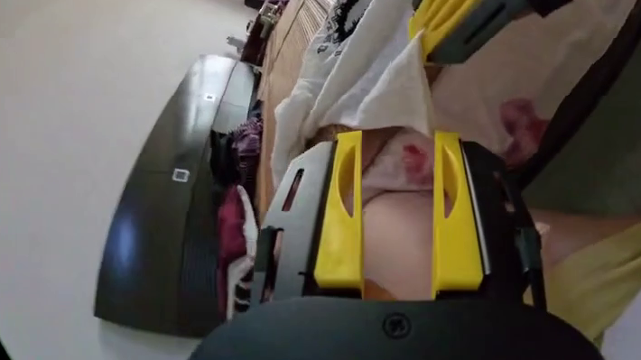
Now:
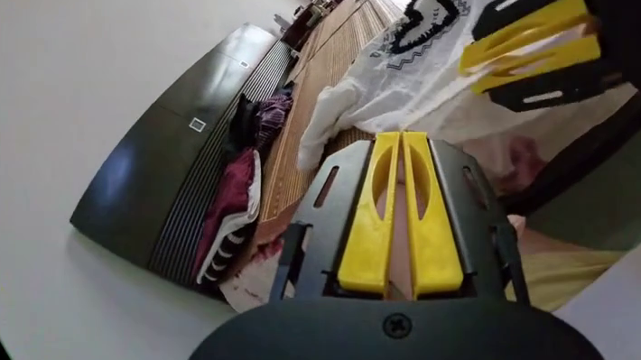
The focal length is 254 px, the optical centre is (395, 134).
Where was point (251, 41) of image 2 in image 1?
[211, 71]
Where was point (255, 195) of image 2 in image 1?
[252, 234]
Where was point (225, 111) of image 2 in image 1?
[204, 151]
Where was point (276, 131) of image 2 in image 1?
[256, 158]
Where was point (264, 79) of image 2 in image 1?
[234, 106]
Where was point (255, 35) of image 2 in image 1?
[214, 64]
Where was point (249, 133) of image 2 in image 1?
[230, 168]
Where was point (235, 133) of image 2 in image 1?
[217, 172]
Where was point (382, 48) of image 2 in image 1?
[327, 39]
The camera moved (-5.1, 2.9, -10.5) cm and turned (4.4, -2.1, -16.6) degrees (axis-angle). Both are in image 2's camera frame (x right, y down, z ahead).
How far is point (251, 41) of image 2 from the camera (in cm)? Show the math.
Match in image 1: (211, 71)
Lens distortion: too large to triangulate
Depth ~ 328.4 cm
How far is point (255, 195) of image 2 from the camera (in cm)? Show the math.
Match in image 1: (252, 234)
Lens distortion: too large to triangulate
Depth ~ 117.3 cm
